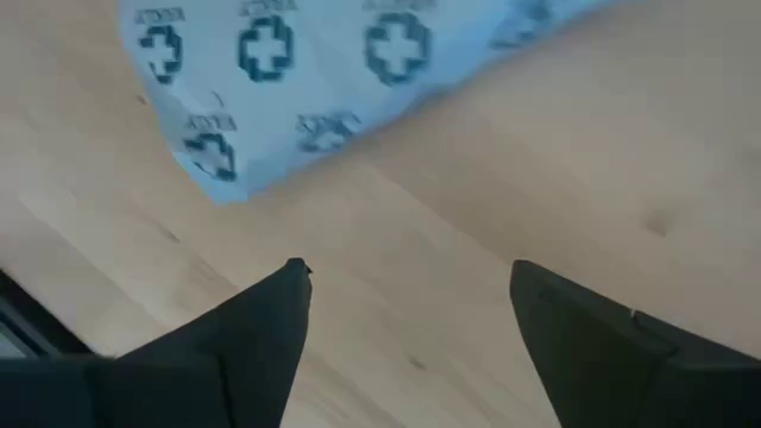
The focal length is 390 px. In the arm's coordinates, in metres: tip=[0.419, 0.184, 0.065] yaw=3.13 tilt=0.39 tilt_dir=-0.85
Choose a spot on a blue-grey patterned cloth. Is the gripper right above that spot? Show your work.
Blue-grey patterned cloth: at (276, 76)
Spot straight below the gripper: (445, 243)
Error right in the picture ≈ -0.057 m
Error up in the picture ≈ 0.065 m
Picture right, in the arm's axes = (cos(yaw), sin(yaw)) = (cos(3.13), sin(3.13)) = (-1.000, 0.012)
Picture up, in the arm's axes = (-sin(yaw), cos(yaw)) = (-0.012, -1.000)
Move = error right * picture right + error up * picture up = -0.057 * (-1.000, 0.012) + 0.065 * (-0.012, -1.000) = (0.056, -0.066) m
Target = tip + move = (0.419, 0.184) + (0.056, -0.066) = (0.475, 0.118) m
Distance to move = sqrt(0.056^2 + (-0.066)^2) = 0.087 m
Lined up (within 0.02 m)? 0.087 >= 0.02, so no
